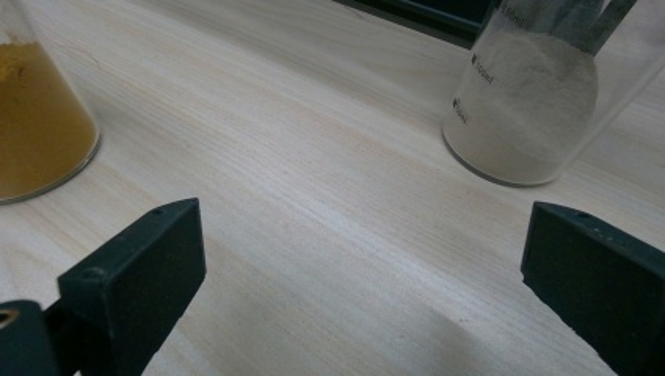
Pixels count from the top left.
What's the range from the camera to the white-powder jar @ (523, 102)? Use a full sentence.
The estimated depth of the white-powder jar @ (523, 102) from the camera is 12.2 centimeters.
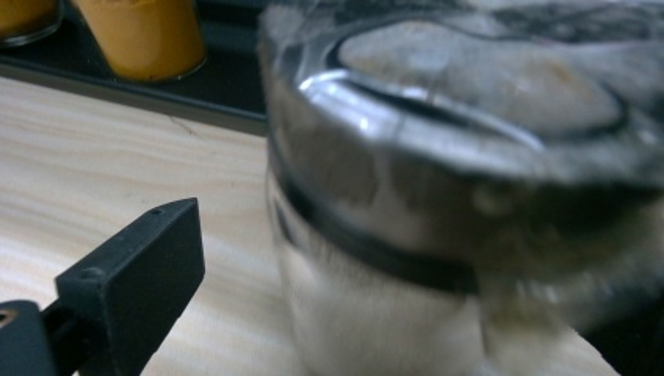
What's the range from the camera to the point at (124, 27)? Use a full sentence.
The estimated depth of the point at (124, 27) from the camera is 17.1 centimeters.
